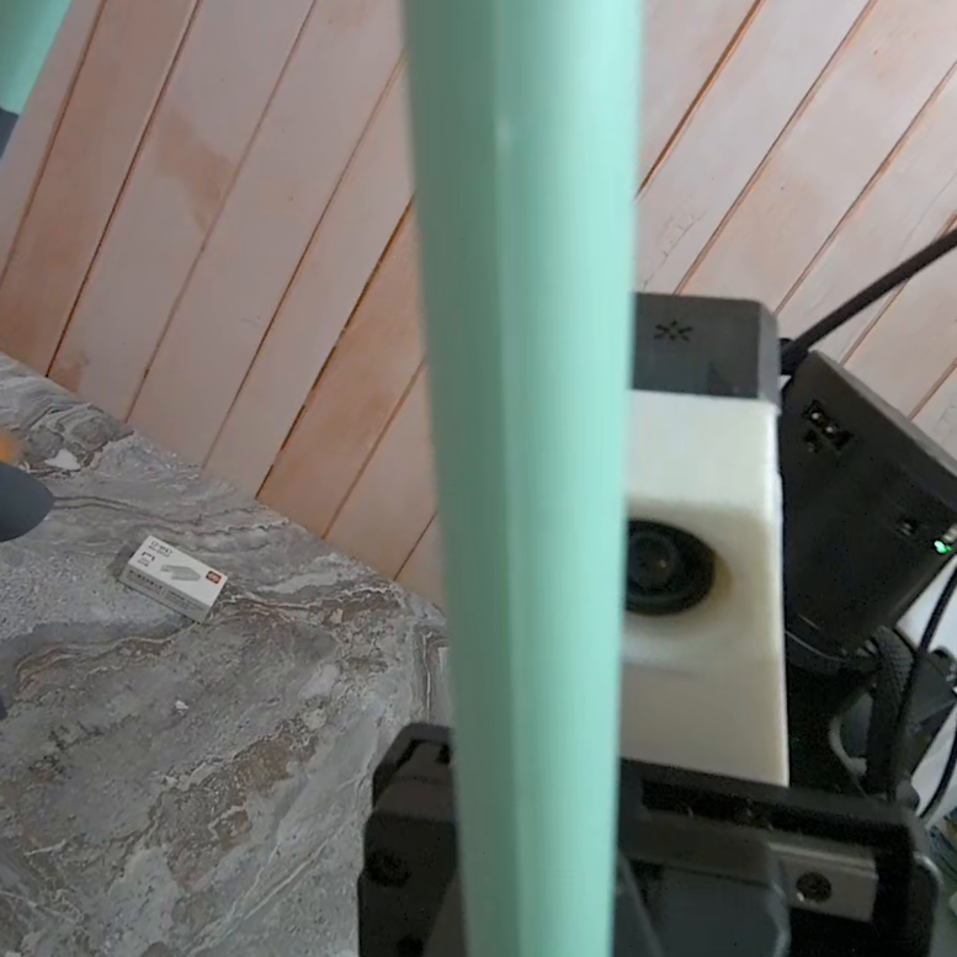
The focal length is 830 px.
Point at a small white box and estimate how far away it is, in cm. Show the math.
Pixel: (169, 575)
Edges: (131, 555), (216, 600)
Size in the image = √((216 − 131)² + (600 − 555)²) = 96 px
Actual size ≈ 5.5 cm
Depth = focal length × actual size / size in the image = 830 × 5.5 / 96 = 47.6 cm
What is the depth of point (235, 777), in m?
0.44
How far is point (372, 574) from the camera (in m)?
0.65
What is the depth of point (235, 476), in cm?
69.5
